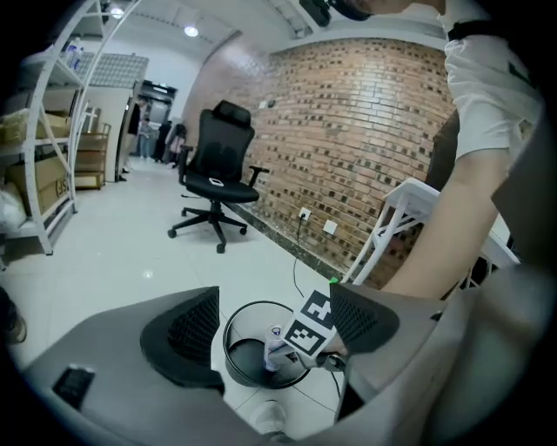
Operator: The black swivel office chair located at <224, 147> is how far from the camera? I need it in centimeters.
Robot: 100.8
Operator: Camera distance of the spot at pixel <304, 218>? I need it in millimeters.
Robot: 1124
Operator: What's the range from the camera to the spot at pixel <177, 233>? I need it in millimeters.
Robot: 890
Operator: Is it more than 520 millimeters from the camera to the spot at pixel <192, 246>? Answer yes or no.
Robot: Yes.
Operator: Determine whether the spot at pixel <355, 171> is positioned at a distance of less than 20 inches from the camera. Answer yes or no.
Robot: No.
